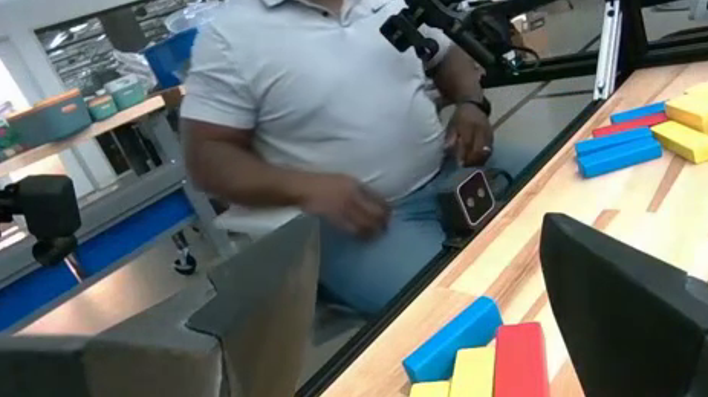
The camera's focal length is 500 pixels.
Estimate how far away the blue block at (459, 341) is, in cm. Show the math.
Actual size ~ 7.7 cm
Opposite edges: (412, 381), (497, 309)
Size in the image = sqrt((497 - 412)**2 + (381 - 309)**2) = 111 px
Depth = focal length * actual size / size in the image = 500 * 7.7 / 111 = 34.7 cm
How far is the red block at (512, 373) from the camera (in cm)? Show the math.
Actual size ~ 3.0 cm
Opposite edges: (494, 373), (546, 373)
Size in the image = 546 - 494 = 52 px
Depth = focal length * actual size / size in the image = 500 * 3.0 / 52 = 28.8 cm
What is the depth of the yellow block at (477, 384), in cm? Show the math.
Actual size ~ 2.4 cm
Opposite edges: (452, 383), (492, 386)
Size in the image = sqrt((492 - 452)**2 + (386 - 383)**2) = 40 px
Depth = focal length * actual size / size in the image = 500 * 2.4 / 40 = 30.0 cm
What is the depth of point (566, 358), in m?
0.30
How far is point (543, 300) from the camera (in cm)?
35.0
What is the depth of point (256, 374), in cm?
7.0
